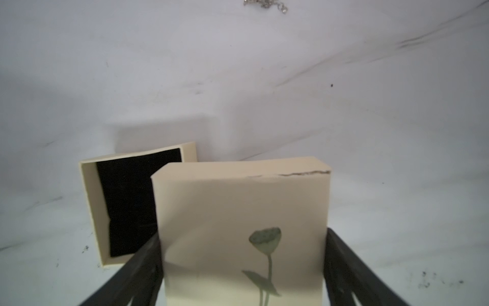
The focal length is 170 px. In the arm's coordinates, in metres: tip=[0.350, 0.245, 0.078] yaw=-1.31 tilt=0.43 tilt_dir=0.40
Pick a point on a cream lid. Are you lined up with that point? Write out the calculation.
Cream lid: at (238, 206)
Spot straight below the gripper: (240, 244)
Error right in the image ≈ 0.000 m
Error up in the image ≈ 0.025 m
Image right, in the arm's axes = (cos(yaw), sin(yaw)) = (cos(-1.31), sin(-1.31)) = (0.258, -0.966)
Image up, in the arm's axes = (-sin(yaw), cos(yaw)) = (0.966, 0.258)
Move = error right · image right + error up · image up = 0.000 · (0.258, -0.966) + 0.025 · (0.966, 0.258) = (0.024, 0.006) m
Target = tip + move = (0.350, 0.245) + (0.024, 0.006) = (0.374, 0.251) m
Distance to move = √(0.024² + 0.006²) = 0.025 m
Lined up (within 0.02 m)? 0.025 ≥ 0.02, so no
